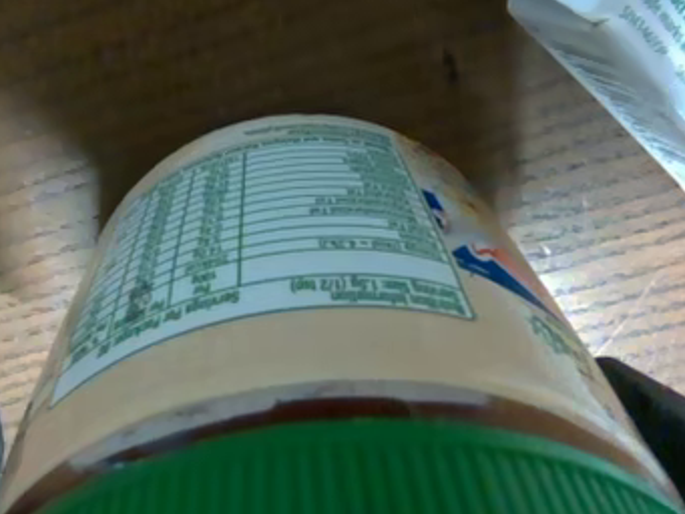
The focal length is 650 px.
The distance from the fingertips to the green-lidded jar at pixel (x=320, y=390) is 2in.
